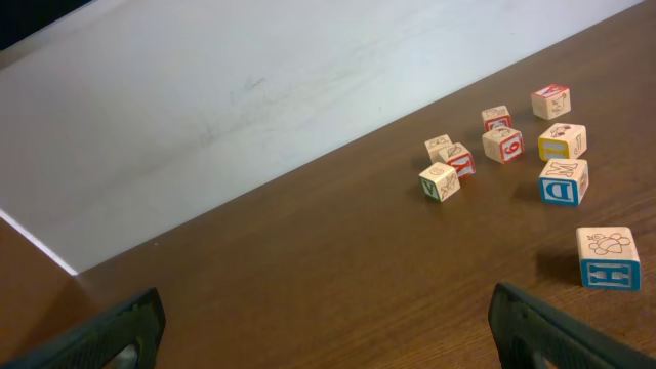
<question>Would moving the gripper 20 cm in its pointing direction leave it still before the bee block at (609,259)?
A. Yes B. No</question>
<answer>B.</answer>
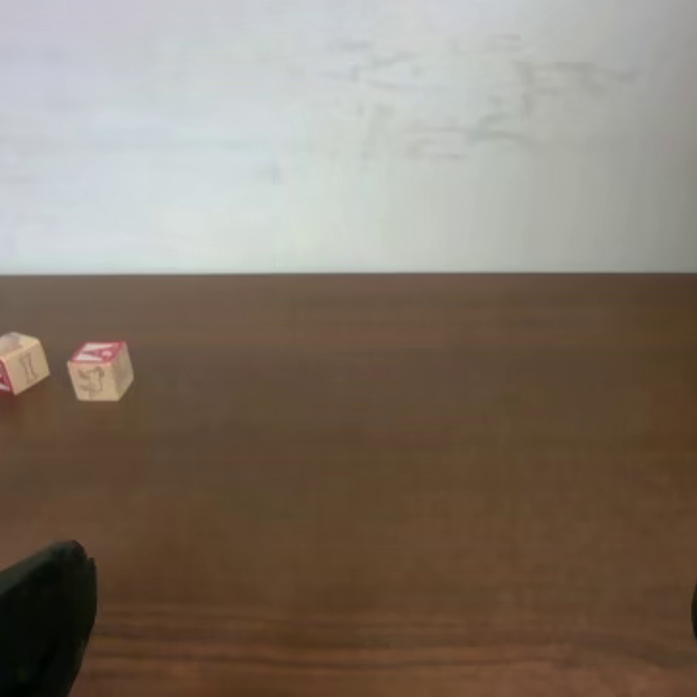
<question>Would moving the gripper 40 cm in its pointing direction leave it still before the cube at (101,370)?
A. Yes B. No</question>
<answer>B.</answer>
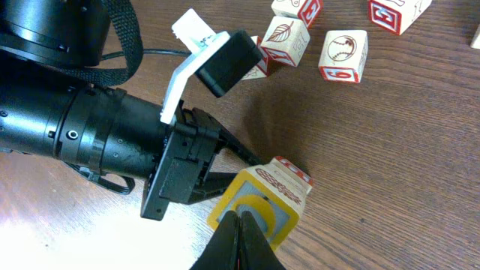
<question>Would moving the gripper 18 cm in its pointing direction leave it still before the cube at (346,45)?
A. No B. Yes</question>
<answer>A.</answer>
